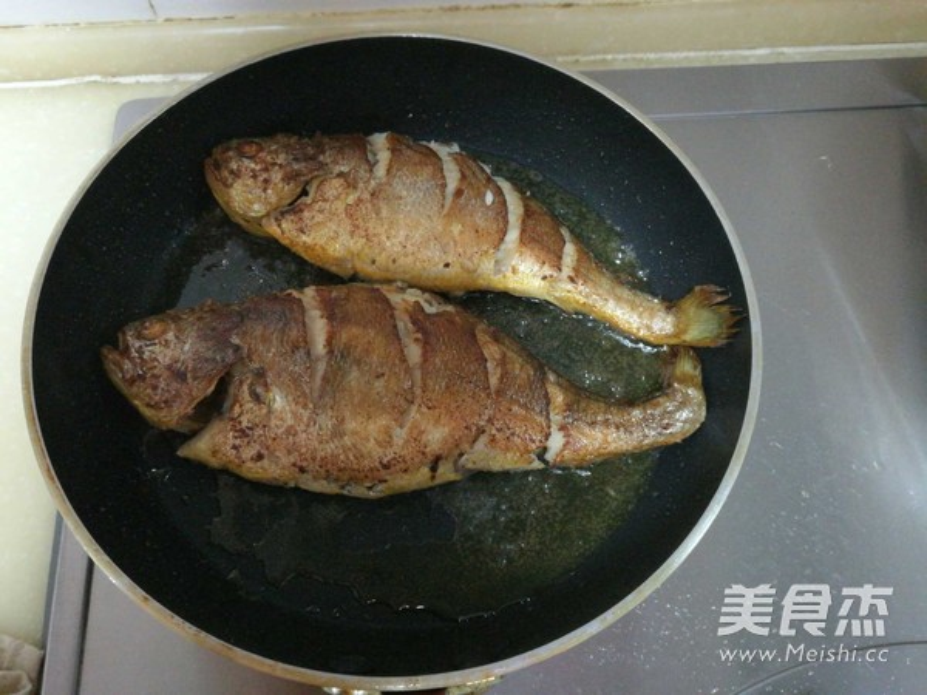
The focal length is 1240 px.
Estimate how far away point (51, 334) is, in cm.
50.8
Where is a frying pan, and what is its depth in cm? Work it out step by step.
Position in the image: (322, 542)
Opposite edges: (50, 487), (736, 252)
Apparent size = √((736 − 50)² + (487 − 252)²) = 725 px
Real size ≈ 31.2 cm
Distance from the camera = focal length × real size ÷ apparent size = 1240 × 31.2 ÷ 725 = 53.4 cm
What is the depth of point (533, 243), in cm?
55.0
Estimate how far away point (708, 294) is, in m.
0.551
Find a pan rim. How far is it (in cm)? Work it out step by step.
Position in the image: (393, 680)
Opposite edges: (34, 439), (757, 389)
Apparent size = √((757 − 34)² + (439 − 389)²) = 725 px
Real size ≈ 27.9 cm
Distance from the camera = focal length × real size ÷ apparent size = 1240 × 27.9 ÷ 725 = 47.7 cm
